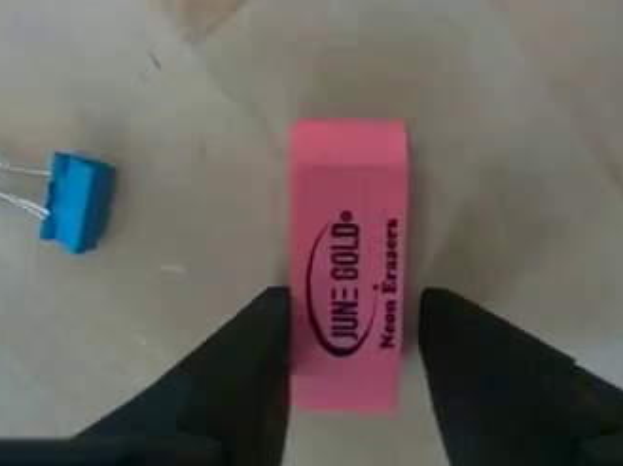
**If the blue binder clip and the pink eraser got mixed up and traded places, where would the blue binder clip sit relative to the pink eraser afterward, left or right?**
right

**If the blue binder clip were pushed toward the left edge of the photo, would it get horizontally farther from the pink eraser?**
yes

